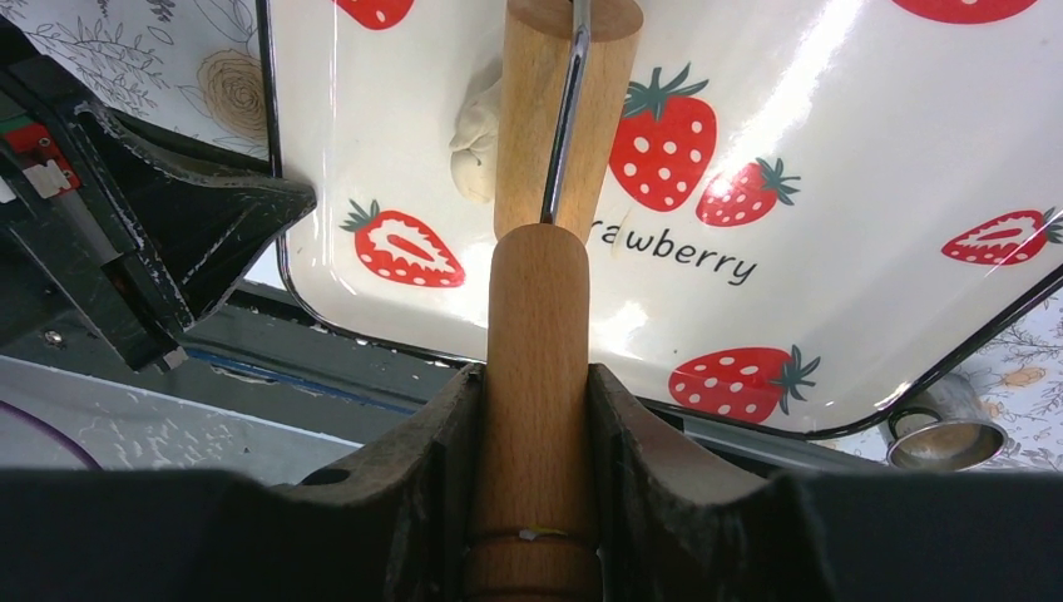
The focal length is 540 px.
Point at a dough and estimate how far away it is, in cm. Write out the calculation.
Location: (474, 143)
Edges: (470, 198), (476, 95)
Size in the image = √((476 - 470)² + (198 - 95)²) = 103 px
Actual size ≈ 4.4 cm
Depth = focal length · actual size / size in the image = 540 · 4.4 / 103 = 23.1 cm
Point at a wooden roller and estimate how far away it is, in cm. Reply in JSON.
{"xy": [533, 521], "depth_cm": 11.0}
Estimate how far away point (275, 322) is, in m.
0.33
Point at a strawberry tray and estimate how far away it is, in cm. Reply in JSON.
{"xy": [825, 241], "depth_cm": 25.5}
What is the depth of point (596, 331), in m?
0.31
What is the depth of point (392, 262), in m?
0.28
